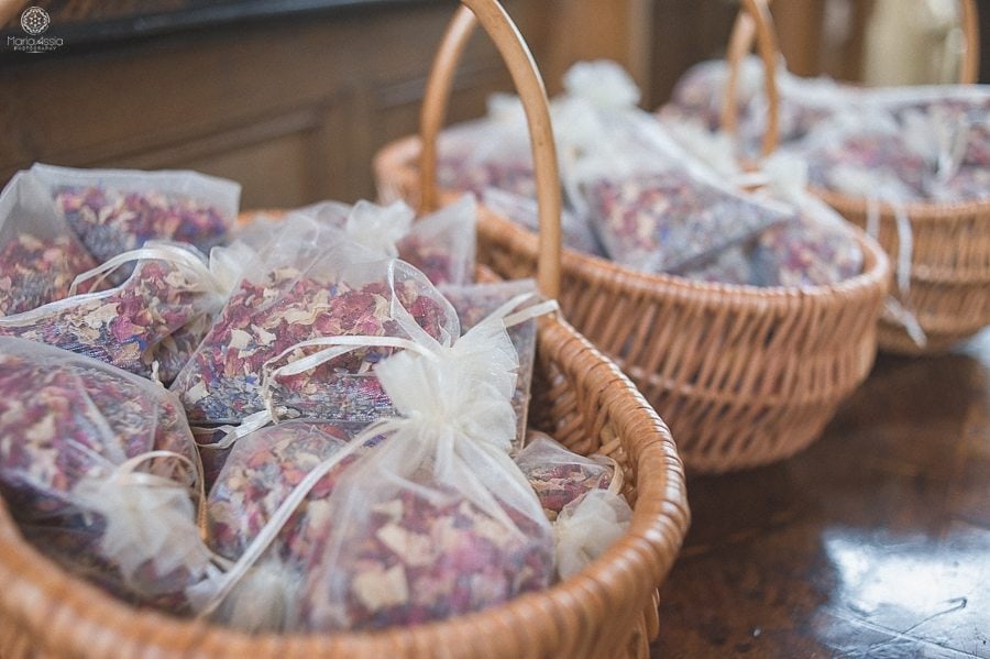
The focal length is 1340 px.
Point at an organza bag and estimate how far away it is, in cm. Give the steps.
Pixel: (410, 502)
Edge pixels: (282, 627), (516, 360)
Apparent size = √((516 − 282)² + (627 − 360)²) = 355 px
Real size ≈ 12.0 cm
Distance = focal length × real size ÷ apparent size = 1340 × 12.0 ÷ 355 = 45.3 cm
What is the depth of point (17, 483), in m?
0.446
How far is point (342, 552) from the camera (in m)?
0.439
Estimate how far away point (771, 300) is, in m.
0.589
